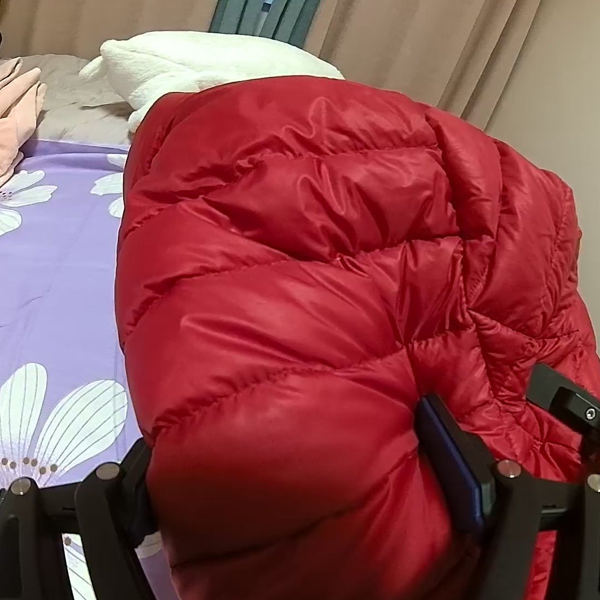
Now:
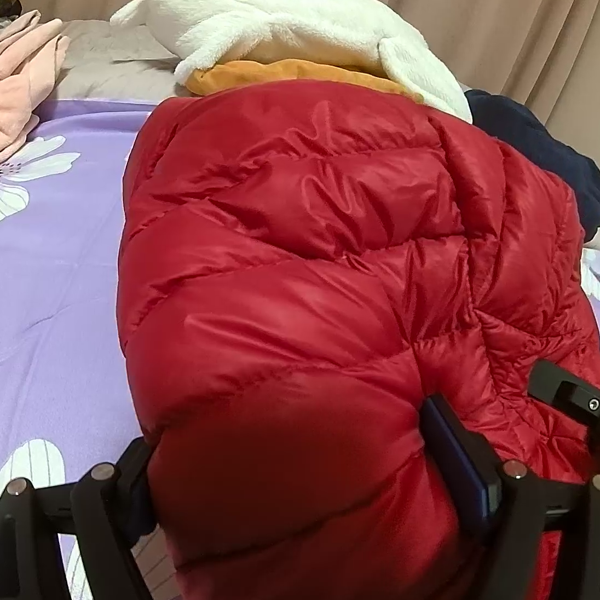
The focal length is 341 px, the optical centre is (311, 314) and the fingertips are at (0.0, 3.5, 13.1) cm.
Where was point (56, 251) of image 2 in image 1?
[42, 256]
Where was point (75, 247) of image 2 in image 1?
[56, 253]
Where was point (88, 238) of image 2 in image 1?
[65, 247]
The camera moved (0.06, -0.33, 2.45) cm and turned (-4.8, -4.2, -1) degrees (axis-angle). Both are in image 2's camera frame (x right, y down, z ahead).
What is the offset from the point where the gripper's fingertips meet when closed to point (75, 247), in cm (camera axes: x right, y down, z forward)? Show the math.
Same point in image 1: (56, 253)
Lens distortion: too large to triangulate
Depth ≈ 20.5 cm
Right of the camera ≈ -17.6 cm
Down from the camera ≈ -5.0 cm
From the fingertips = (right, down, depth) - fingertips = (-17.6, -5.0, 20.5) - (0.0, 3.5, 13.1) = (-17.6, -8.5, 7.4) cm
Between the fingers? no
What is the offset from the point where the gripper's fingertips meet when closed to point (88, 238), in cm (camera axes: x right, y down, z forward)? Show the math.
Same point in image 1: (65, 247)
Lens distortion: too large to triangulate
Depth ≈ 21.4 cm
Right of the camera ≈ -17.0 cm
Down from the camera ≈ -5.8 cm
From the fingertips = (right, down, depth) - fingertips = (-17.0, -5.8, 21.4) - (0.0, 3.5, 13.1) = (-17.0, -9.3, 8.3) cm
Between the fingers? no
